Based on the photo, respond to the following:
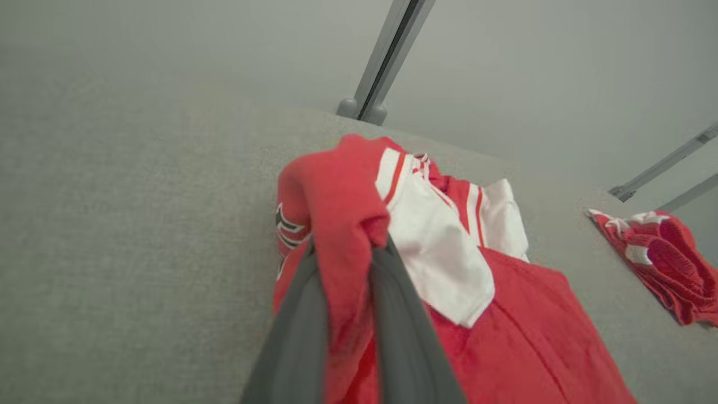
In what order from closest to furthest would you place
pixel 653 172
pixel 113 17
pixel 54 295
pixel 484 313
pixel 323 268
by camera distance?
1. pixel 323 268
2. pixel 54 295
3. pixel 484 313
4. pixel 113 17
5. pixel 653 172

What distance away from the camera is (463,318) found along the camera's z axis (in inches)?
6.22

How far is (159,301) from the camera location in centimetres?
13.8

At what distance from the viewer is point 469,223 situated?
238 millimetres

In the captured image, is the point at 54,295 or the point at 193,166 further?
the point at 193,166

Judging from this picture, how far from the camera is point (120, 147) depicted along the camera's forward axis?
19.0 centimetres

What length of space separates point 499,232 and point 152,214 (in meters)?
0.255

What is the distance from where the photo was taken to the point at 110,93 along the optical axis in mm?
223

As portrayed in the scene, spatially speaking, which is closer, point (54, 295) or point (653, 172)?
point (54, 295)

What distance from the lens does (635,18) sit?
20.85 inches

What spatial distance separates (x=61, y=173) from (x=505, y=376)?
11.39 inches

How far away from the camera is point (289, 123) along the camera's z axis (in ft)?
0.905

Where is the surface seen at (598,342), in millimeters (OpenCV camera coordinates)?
(160, 99, 174)

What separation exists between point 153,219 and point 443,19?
564 mm

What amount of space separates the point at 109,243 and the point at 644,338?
438 mm

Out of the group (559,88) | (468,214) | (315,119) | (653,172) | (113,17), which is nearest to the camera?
(468,214)

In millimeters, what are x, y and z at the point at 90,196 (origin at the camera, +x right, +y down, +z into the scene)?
(-162, 1, 160)

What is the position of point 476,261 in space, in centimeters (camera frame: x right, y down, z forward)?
(7.1, 4.0, 16.2)

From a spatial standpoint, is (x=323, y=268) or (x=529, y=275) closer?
(x=323, y=268)

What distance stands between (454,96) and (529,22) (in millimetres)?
193

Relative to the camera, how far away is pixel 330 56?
0.529 metres

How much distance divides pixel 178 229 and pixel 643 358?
39.3 cm

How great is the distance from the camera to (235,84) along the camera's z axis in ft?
1.778
